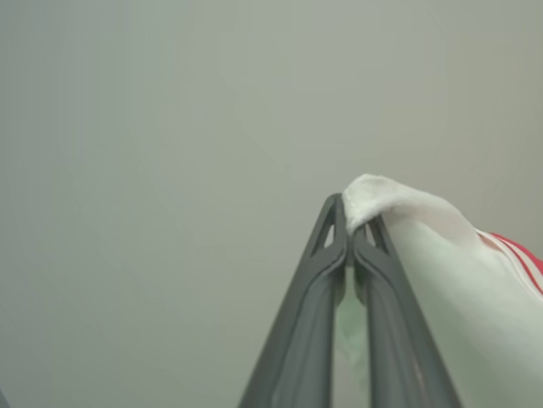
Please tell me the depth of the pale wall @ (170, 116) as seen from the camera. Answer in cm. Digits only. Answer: 38.4
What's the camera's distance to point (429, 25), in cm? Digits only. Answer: 36.3
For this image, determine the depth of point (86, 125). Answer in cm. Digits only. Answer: 38.8
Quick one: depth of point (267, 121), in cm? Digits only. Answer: 38.0
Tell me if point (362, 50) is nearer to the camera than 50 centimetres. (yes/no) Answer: yes
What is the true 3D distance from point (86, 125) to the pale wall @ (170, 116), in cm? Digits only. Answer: 8.7
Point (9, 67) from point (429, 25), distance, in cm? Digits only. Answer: 46.7
